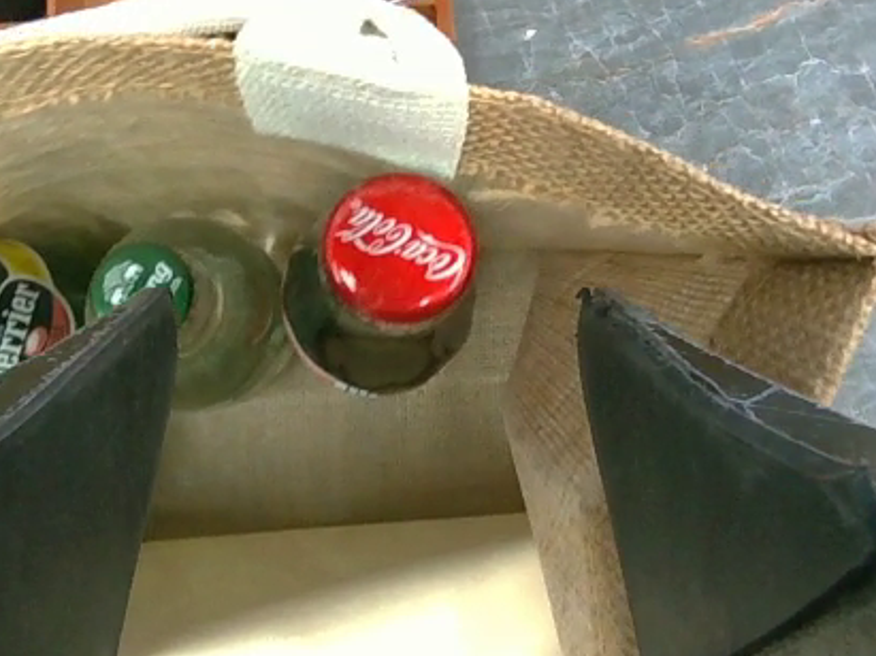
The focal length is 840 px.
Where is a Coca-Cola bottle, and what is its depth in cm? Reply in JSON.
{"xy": [378, 299], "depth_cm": 14.2}
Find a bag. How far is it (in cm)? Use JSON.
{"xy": [250, 90], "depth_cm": 14.1}
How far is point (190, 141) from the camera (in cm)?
20.3
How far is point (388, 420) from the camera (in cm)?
37.0
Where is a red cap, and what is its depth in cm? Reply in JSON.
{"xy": [397, 250], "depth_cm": 14.2}
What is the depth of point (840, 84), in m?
0.41
